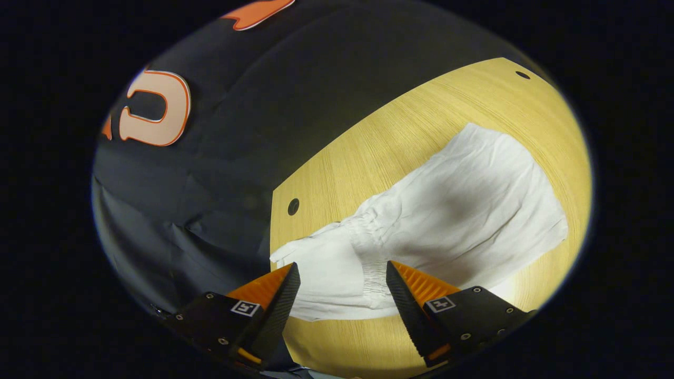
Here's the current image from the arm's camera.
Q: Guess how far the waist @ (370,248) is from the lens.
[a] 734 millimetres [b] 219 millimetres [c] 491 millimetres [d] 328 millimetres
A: [b] 219 millimetres
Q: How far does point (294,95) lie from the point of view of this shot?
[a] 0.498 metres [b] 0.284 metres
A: [b] 0.284 metres
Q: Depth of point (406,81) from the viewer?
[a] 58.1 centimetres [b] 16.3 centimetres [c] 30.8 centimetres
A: [c] 30.8 centimetres
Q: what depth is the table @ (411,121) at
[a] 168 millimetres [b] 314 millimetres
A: [b] 314 millimetres
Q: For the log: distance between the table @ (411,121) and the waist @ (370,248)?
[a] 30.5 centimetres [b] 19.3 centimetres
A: [a] 30.5 centimetres
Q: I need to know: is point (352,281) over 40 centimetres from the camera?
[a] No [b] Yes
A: [a] No
